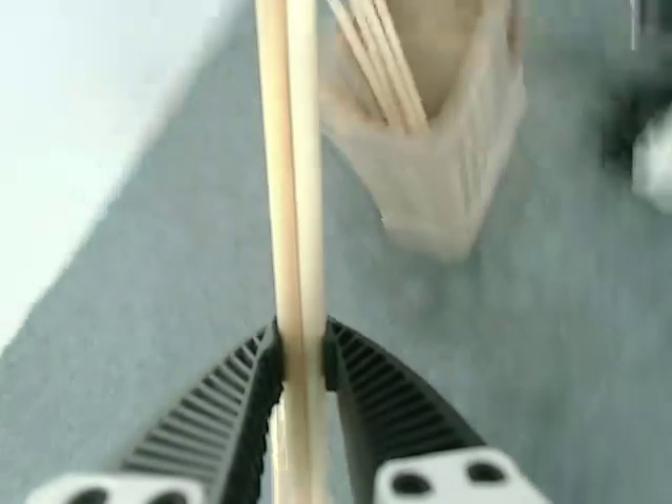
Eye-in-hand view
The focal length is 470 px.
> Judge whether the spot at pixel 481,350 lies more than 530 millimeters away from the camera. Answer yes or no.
no
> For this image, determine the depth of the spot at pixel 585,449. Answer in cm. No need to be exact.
29 centimeters
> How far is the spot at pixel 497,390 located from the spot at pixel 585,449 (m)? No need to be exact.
0.06 meters
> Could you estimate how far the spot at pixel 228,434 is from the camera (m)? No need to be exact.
0.09 meters
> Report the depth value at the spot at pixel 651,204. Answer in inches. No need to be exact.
12 inches
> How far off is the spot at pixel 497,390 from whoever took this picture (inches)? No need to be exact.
12 inches
